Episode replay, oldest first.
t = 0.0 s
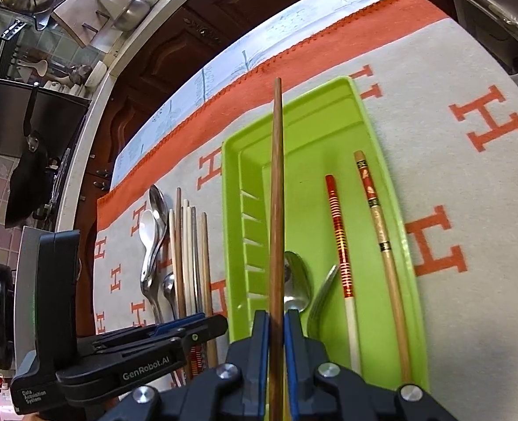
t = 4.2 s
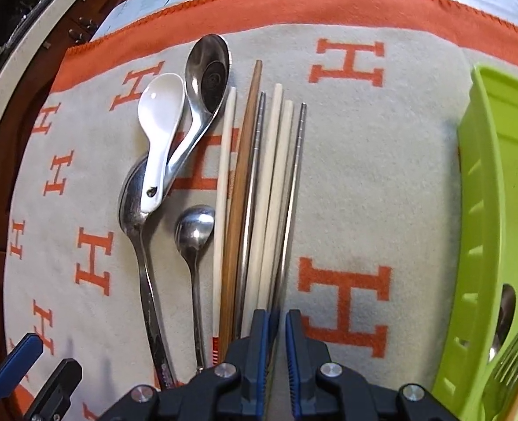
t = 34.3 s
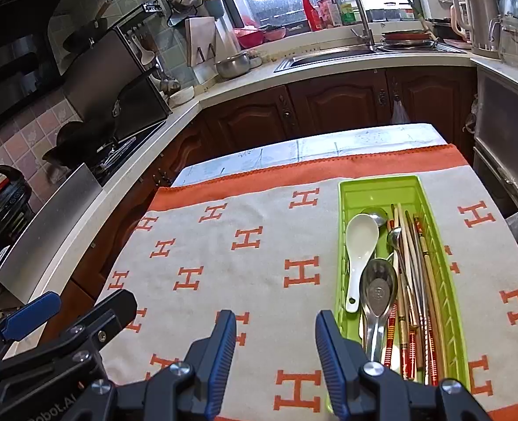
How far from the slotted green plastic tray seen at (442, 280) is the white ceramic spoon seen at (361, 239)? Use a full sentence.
The segment joining the white ceramic spoon seen at (361, 239) and the slotted green plastic tray seen at (442, 280) has a length of 10.8 cm.

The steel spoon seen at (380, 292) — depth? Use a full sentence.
From where the picture was taken, the steel spoon seen at (380, 292) is about 24.2 cm away.

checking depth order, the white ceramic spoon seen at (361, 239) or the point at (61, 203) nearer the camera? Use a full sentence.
In the comparison between the white ceramic spoon seen at (361, 239) and the point at (61, 203), the closer to the camera is the white ceramic spoon seen at (361, 239).

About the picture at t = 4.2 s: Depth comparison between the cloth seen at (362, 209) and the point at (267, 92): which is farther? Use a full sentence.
Seen from the camera, of the cloth seen at (362, 209) and the point at (267, 92) the further one is the point at (267, 92).

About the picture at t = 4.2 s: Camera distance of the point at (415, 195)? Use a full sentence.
From where the picture was taken, the point at (415, 195) is about 11.9 cm away.

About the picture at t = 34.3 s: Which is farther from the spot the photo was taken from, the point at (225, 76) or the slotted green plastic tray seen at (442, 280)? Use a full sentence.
Between the point at (225, 76) and the slotted green plastic tray seen at (442, 280), the one lying at greater depth is the point at (225, 76).

